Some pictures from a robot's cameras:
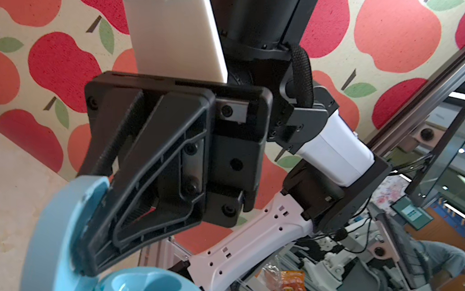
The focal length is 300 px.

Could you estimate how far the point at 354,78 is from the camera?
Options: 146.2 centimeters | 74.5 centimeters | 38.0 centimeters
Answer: 74.5 centimeters
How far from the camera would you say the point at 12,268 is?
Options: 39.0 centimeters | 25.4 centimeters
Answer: 39.0 centimeters
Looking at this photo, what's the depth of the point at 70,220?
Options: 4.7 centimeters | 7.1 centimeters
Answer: 7.1 centimeters
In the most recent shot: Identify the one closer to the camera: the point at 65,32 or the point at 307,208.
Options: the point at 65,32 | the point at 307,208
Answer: the point at 307,208
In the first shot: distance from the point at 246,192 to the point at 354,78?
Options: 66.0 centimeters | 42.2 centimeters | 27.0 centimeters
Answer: 66.0 centimeters
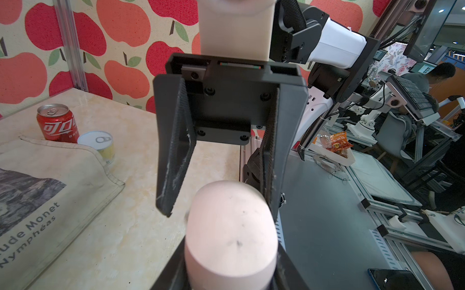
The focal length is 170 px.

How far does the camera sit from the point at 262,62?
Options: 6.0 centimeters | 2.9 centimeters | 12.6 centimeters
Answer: 12.6 centimeters
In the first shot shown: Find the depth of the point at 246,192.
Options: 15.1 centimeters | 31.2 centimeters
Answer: 15.1 centimeters
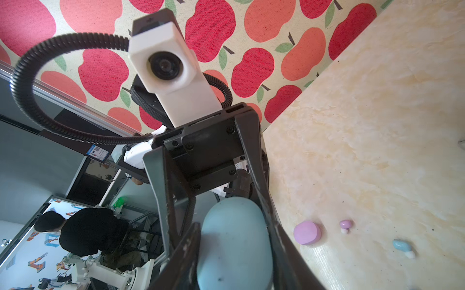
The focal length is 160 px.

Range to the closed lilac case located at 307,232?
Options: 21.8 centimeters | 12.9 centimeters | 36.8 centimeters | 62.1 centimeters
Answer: 36.8 centimeters
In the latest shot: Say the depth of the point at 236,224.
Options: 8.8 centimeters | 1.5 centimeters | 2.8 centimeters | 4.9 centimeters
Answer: 8.8 centimeters
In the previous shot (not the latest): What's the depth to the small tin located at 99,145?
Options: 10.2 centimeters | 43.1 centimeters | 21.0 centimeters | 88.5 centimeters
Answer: 43.1 centimeters
